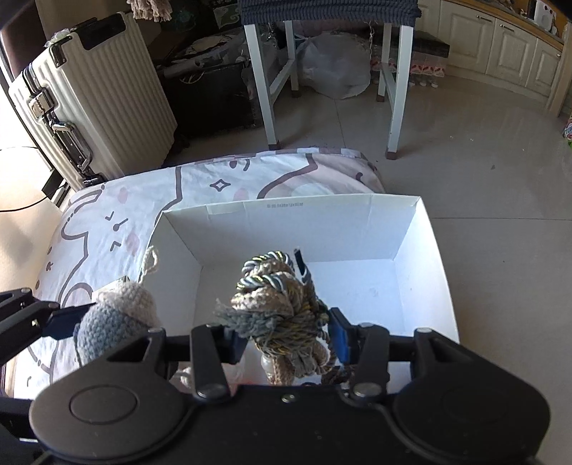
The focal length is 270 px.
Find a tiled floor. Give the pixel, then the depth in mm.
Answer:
(483, 157), 648 mm

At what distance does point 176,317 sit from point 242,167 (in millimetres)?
280

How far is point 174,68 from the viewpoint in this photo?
0.623 meters

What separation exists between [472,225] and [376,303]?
42.1 cm

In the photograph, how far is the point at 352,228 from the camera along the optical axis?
274mm

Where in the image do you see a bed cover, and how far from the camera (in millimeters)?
(118, 222), 418 millimeters

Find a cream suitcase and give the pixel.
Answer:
[89,93]

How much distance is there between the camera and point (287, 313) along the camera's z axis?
0.363ft

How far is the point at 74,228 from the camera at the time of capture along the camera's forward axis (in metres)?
0.436

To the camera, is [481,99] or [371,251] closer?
[371,251]

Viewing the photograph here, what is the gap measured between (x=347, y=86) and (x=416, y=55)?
36.0 centimetres

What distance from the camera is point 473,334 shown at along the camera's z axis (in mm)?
402

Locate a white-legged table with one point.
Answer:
(330, 12)

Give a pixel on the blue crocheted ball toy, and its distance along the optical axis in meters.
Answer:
(111, 318), 0.107 meters

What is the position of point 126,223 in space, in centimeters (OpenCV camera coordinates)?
(-29.6, -4.5, 41.2)

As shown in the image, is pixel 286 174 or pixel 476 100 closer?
pixel 286 174

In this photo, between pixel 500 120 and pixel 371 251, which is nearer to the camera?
pixel 371 251

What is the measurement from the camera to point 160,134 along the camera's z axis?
65.4cm

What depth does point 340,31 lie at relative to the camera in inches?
30.60

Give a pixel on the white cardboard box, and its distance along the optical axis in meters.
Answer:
[422, 250], 0.230 meters

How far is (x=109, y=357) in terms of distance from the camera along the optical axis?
6.3cm

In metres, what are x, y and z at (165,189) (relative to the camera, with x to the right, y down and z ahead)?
(-0.228, -0.106, 0.437)

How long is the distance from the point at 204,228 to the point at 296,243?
102 mm
